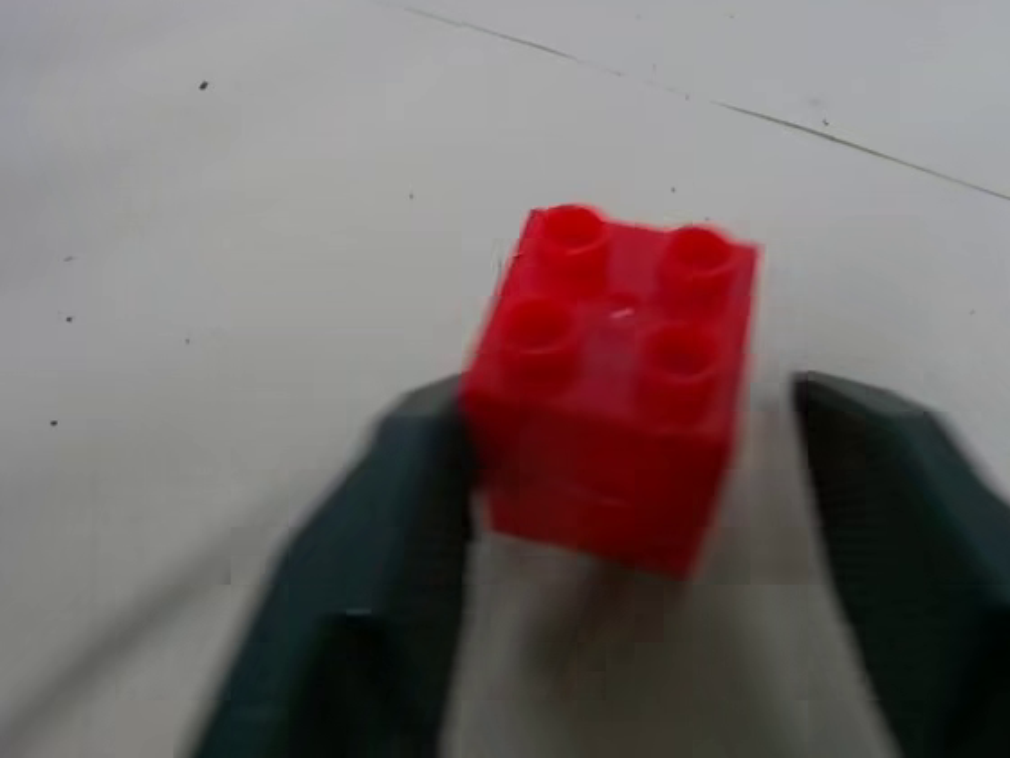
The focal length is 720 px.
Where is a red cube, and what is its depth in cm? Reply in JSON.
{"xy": [603, 383], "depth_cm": 8.2}
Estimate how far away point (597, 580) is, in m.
0.100
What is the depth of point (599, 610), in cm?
9.7
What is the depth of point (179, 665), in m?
0.095
